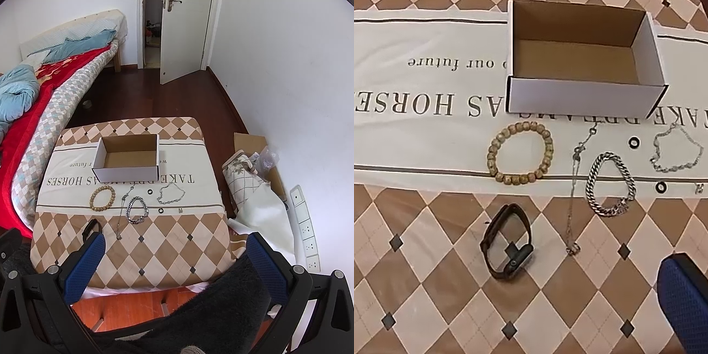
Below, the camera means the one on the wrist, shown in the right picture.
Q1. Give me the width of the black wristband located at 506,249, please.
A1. Somewhere near 64 mm.

